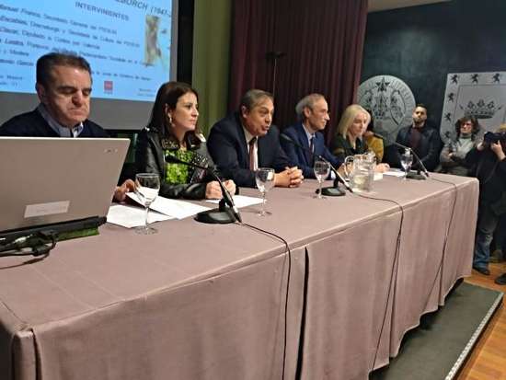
Range to the drinking glass at (146, 197) (metres)? A rough figure will do.

Around 1.9m.

Going by depth from the camera, is the man in dark suit and tie at (251, 143) the nearer one relative to the black leather jacket at (159, 166)? True or false?

False.

Can you tell me whether the woman with dark hair at (178, 144) or the spot at pixel (97, 175) is closer to the camera?

the spot at pixel (97, 175)

Please give distance of the man in dark suit and tie at (251, 143) from the white paper sheet at (172, 206). (in metres) A rough figure will do.

About 1.0m, straight-line.

Calculate the distance from the drinking glass at (146, 197) to the woman with dark hair at (178, 144). (in metres) A rough figure will do.

Straight line: 0.7m.

Find the depth of the white paper sheet at (172, 206). (in metres) A rough figure will do.

About 2.2m from the camera.

I wonder if the microphone at (224, 201) is further away from the camera than the spot at pixel (58, 92). True or false?

False.

